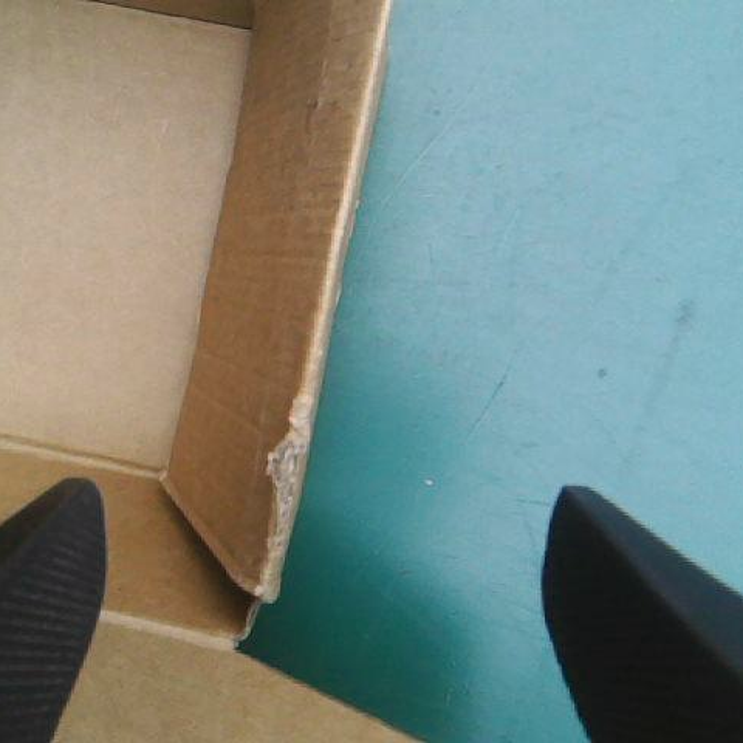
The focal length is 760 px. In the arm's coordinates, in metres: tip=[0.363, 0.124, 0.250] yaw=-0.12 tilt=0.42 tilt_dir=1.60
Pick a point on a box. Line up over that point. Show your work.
Box: at (90, 202)
Going straight down, the gripper lands at: (346, 444)
Gap right in the image ≈ -0.100 m
Gap up in the image ≈ 0.091 m
Image right, in the arm's axes = (cos(yaw), sin(yaw)) = (cos(-0.12), sin(-0.12)) = (0.993, -0.120)
Image up, in the arm's axes = (-sin(yaw), cos(yaw)) = (0.120, 0.993)
Move = gap right * image right + gap up * image up = -0.100 * (0.993, -0.120) + 0.091 * (0.120, 0.993) = (-0.088, 0.102) m
New position = tip + move = (0.363, 0.124) + (-0.088, 0.102) = (0.275, 0.226) m
Length of the move = sqrt((-0.088)^2 + 0.102^2) = 0.135 m
Lined up already (within 0.02 m)? 0.135 >= 0.02, so no
